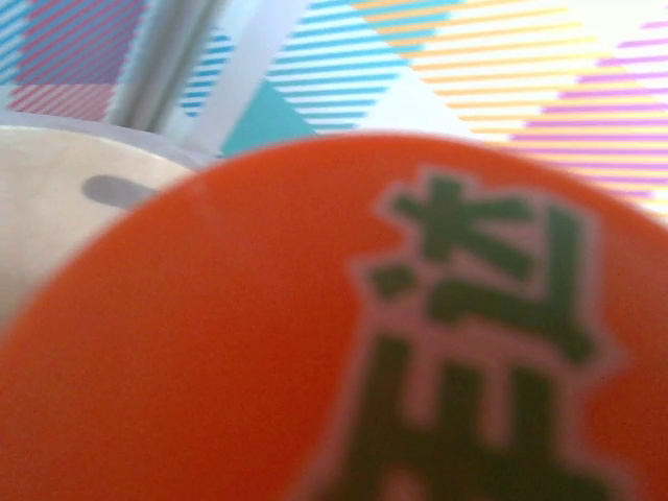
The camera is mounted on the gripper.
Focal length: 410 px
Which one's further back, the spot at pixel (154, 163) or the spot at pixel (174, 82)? The spot at pixel (174, 82) lies farther out.
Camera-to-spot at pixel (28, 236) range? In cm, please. It's roughly 27.3 centimeters from the lens.
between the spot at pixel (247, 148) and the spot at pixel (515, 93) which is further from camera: It would be the spot at pixel (247, 148).
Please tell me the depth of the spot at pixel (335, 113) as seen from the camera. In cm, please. Estimated at 33.0 centimeters.
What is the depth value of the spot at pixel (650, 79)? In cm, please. I'd say 23.9 centimeters.
